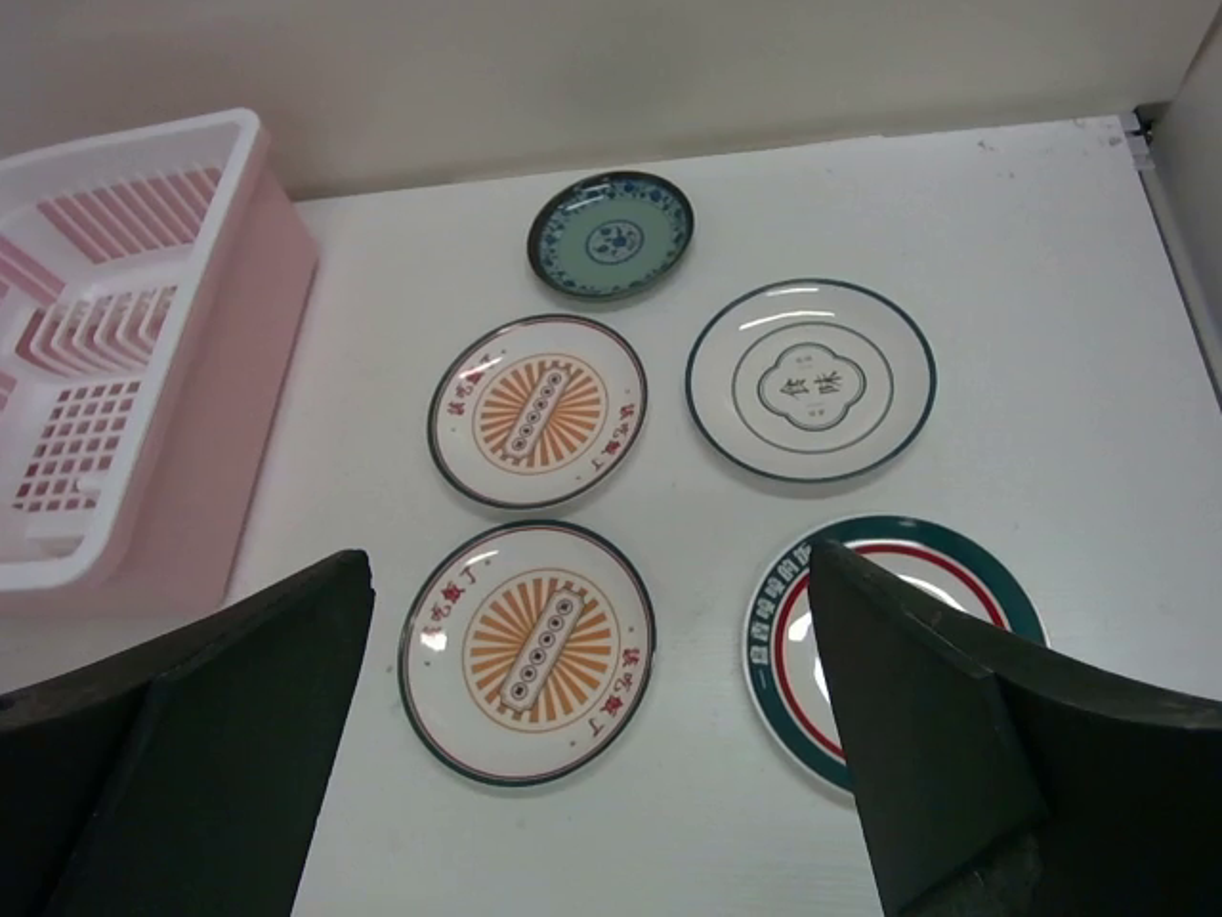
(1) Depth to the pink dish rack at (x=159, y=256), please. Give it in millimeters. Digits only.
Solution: 757
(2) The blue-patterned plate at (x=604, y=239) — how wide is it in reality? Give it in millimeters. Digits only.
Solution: 147
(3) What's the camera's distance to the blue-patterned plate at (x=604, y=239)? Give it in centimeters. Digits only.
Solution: 68.1
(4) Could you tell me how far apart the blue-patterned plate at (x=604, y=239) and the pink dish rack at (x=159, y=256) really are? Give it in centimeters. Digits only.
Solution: 45.9
